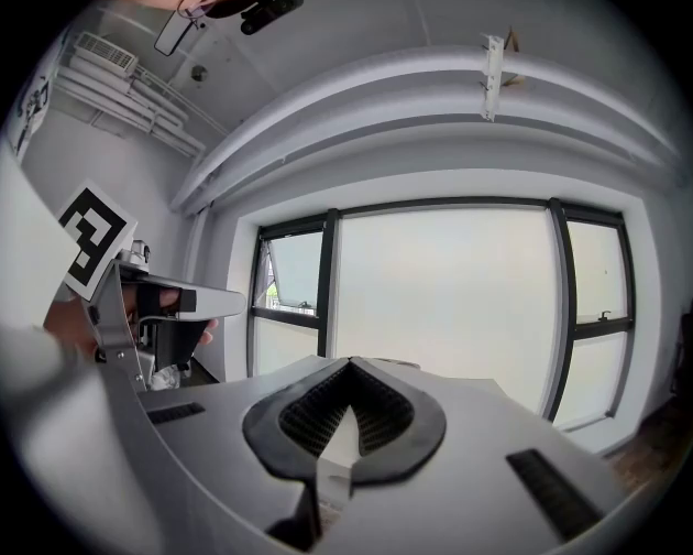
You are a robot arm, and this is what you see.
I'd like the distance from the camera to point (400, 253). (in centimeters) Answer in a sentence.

From the viewpoint of this photo, point (400, 253) is 108.4 cm away.

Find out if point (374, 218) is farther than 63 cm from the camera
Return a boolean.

true

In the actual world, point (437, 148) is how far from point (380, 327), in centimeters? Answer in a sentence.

The vector from point (437, 148) to point (380, 327) has a length of 116.2 cm.

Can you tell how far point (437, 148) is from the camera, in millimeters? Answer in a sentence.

Point (437, 148) appears at a camera distance of 728 mm.

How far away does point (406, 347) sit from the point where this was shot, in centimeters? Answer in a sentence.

The camera is separated from point (406, 347) by 98.6 cm.

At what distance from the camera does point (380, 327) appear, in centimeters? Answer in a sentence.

Point (380, 327) is at a depth of 107.6 cm.

